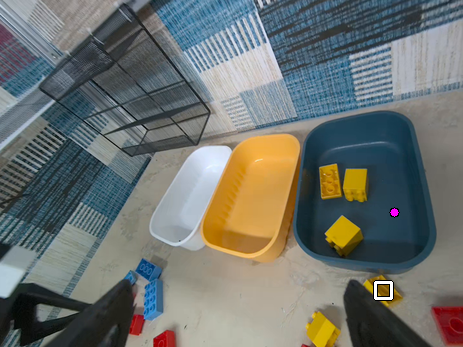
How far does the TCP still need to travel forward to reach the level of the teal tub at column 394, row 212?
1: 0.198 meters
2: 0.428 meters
1: 0.198 meters
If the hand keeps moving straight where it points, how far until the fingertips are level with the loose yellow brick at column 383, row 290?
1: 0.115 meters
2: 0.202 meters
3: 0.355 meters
1: 0.115 meters
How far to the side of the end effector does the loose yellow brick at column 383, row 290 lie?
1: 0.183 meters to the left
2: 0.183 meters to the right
2: 0.183 meters to the right
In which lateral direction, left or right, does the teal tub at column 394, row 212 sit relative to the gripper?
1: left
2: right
2: right
